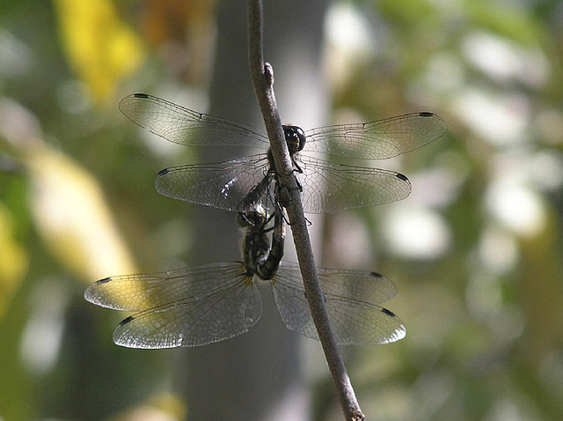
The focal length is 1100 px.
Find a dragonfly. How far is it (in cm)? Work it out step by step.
Location: (262, 170)
Edges: (120, 109), (436, 138)
Apparent size = √((436 - 120)² + (138 - 109)²) = 317 px
Real size ≈ 5.4 cm
Depth = focal length × real size / apparent size = 1100 × 5.4 / 317 = 18.7 cm
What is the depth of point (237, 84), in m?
0.210
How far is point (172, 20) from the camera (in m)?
0.268
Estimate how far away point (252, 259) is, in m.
0.180
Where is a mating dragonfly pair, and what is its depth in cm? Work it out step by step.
Location: (249, 195)
Edges: (104, 306), (444, 131)
Apparent size = √((444 - 104)² + (306 - 131)²) = 382 px
Real size ≈ 6.5 cm
Depth = focal length × real size / apparent size = 1100 × 6.5 / 382 = 18.7 cm
